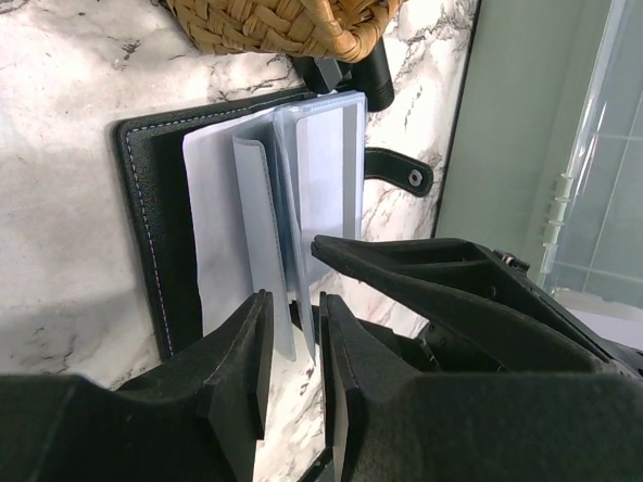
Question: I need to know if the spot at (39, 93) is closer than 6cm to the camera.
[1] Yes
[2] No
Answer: 2

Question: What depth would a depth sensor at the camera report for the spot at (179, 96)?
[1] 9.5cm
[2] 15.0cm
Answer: 2

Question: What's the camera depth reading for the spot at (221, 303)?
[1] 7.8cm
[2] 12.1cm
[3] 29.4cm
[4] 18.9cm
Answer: 4

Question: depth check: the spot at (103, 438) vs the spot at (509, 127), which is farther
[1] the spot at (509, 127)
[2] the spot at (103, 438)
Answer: 1

